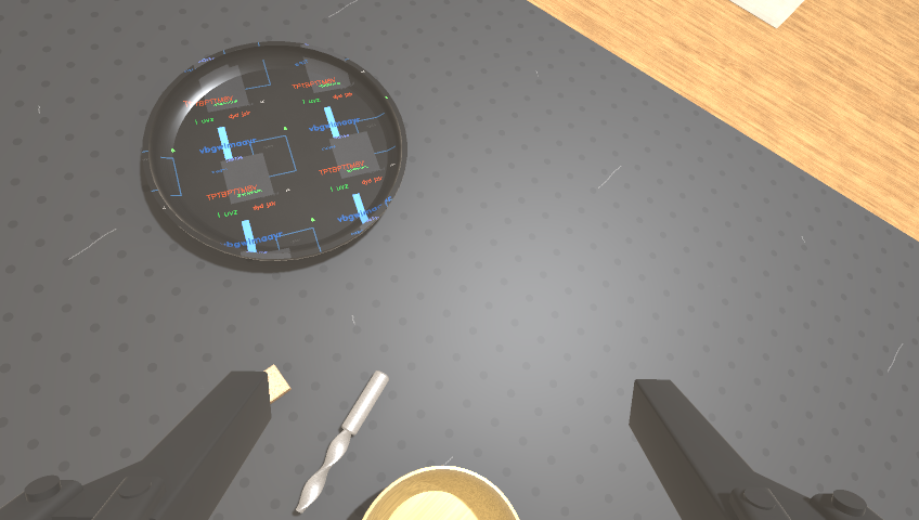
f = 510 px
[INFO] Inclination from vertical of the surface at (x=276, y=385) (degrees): 89
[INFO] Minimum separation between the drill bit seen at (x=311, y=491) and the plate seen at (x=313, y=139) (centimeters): 8
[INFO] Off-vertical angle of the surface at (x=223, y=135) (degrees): 90
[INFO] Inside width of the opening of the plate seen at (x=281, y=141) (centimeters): 15
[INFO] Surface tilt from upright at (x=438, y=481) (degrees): 37
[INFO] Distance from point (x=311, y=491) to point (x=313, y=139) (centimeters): 21
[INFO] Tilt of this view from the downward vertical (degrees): 23
